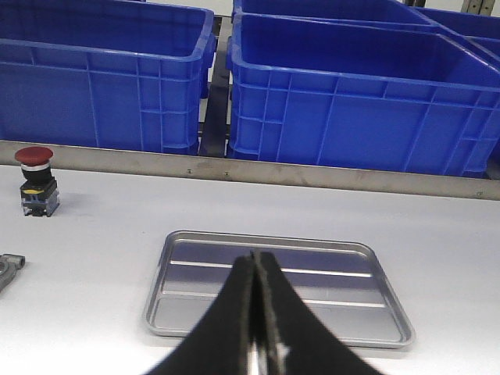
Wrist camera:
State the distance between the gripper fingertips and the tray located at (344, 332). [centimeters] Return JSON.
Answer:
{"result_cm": 26.1}
